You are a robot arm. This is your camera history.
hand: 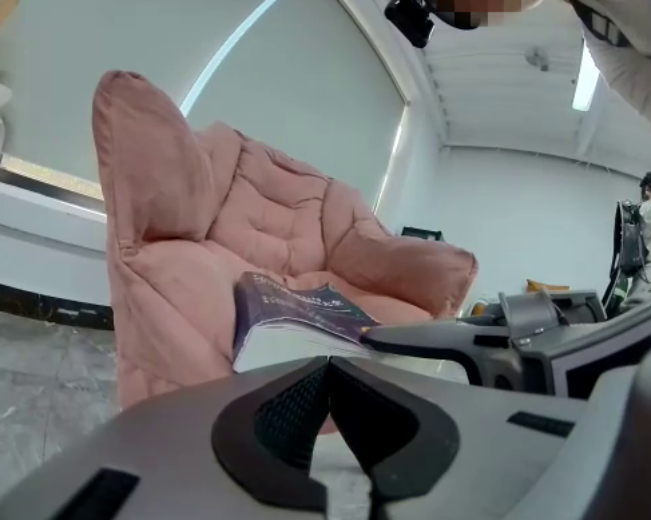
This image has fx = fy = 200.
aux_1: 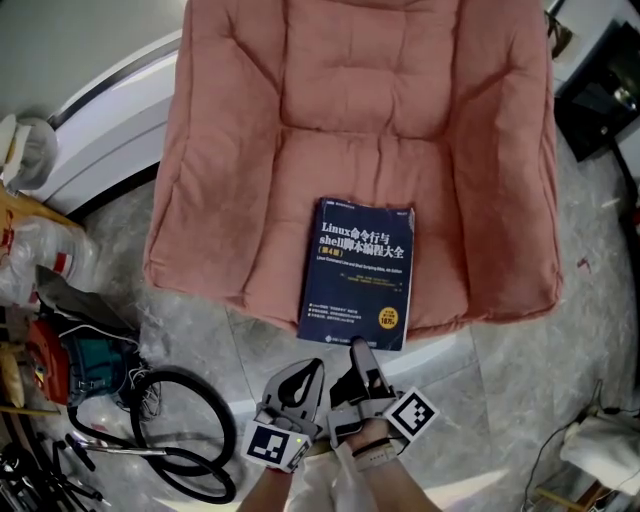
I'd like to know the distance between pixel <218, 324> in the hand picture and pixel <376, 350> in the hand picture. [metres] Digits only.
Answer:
0.115
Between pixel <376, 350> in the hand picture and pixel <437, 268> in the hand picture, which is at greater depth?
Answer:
pixel <437, 268> in the hand picture
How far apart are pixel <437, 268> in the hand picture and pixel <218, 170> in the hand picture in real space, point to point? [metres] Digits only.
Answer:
0.559
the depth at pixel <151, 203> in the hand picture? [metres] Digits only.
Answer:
0.126
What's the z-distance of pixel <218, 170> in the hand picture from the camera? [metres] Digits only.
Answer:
0.472
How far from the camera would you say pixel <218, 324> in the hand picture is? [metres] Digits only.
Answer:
0.124
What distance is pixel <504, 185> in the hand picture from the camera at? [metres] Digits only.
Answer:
2.007
